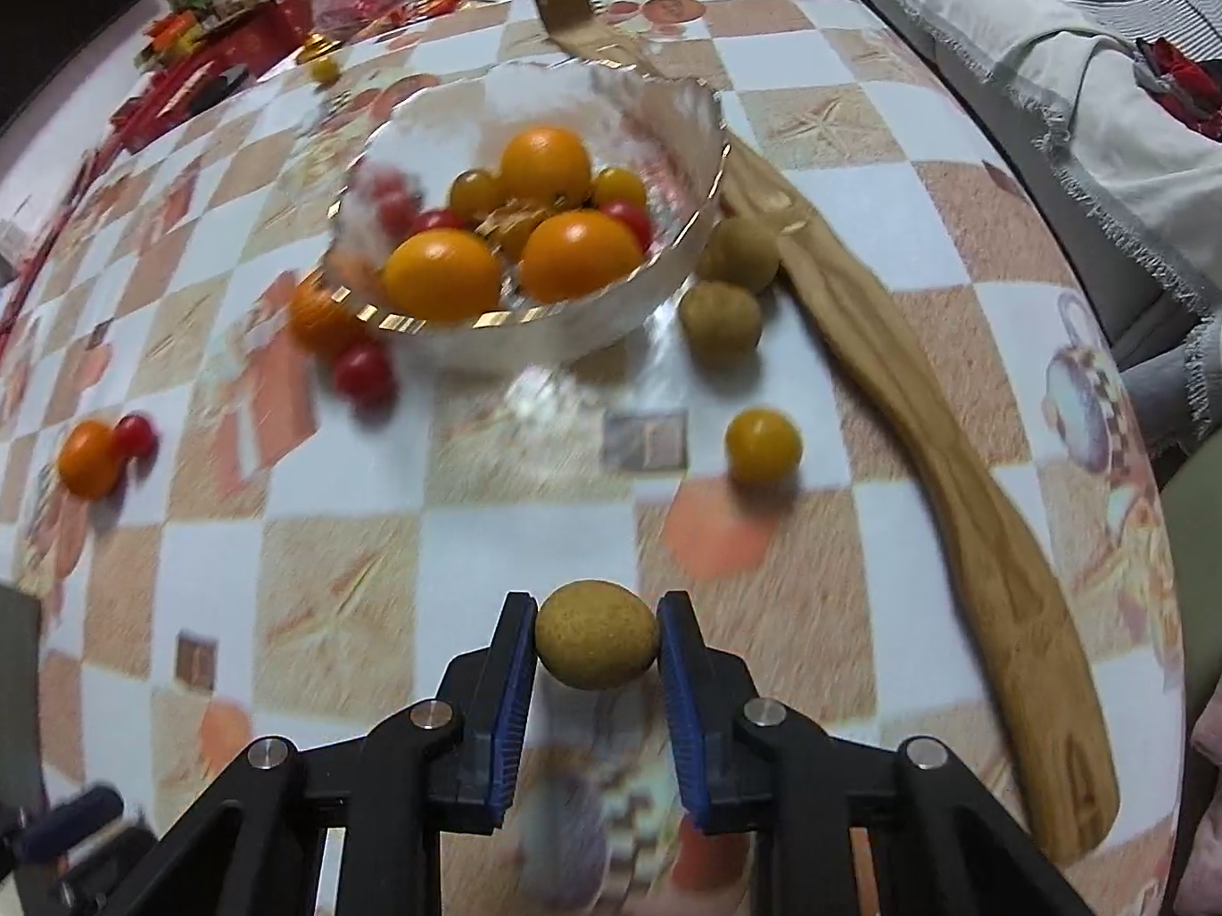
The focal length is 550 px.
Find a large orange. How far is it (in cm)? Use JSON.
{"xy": [580, 251], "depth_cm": 14.2}
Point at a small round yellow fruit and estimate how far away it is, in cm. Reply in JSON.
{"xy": [595, 634], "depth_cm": 10.4}
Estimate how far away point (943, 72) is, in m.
0.755
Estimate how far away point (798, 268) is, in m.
0.157
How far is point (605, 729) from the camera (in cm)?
13.0
